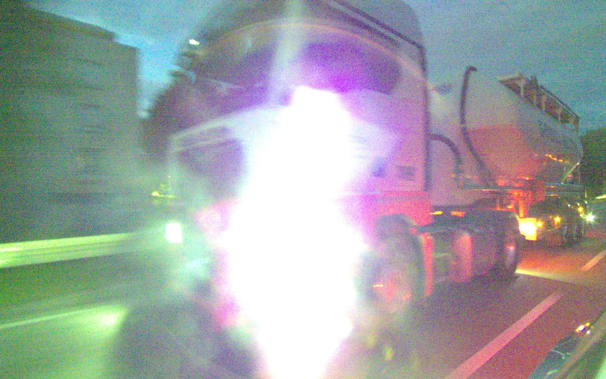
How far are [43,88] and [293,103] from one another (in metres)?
7.18

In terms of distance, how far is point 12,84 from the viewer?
6.47 meters

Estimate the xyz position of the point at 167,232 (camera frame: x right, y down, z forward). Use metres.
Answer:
(-2.39, 0.73, 5.74)

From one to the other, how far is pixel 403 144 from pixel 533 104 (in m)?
5.38

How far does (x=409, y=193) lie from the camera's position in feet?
11.6

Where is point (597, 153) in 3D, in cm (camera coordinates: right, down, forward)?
(5355, -630, 6031)

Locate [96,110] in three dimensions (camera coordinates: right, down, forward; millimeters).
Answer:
(-17171, -6298, 26945)

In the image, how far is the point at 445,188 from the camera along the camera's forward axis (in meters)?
5.89

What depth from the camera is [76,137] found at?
25998mm

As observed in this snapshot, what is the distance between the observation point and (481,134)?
6082 millimetres

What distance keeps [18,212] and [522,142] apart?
27246 millimetres

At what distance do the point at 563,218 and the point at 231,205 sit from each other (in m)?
8.50

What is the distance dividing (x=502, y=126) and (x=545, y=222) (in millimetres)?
2778

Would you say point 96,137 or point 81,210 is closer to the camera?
point 81,210

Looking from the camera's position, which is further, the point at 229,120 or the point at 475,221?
the point at 475,221

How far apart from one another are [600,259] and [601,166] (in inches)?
2829

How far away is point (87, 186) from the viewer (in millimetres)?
23432

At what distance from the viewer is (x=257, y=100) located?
123 inches

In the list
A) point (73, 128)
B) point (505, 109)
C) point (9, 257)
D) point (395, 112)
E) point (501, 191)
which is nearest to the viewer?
point (395, 112)

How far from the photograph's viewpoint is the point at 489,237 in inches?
193

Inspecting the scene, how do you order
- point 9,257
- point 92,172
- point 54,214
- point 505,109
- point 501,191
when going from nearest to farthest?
point 9,257 → point 505,109 → point 501,191 → point 54,214 → point 92,172

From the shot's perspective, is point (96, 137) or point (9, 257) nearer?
point (9, 257)

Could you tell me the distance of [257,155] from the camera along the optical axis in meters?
3.12
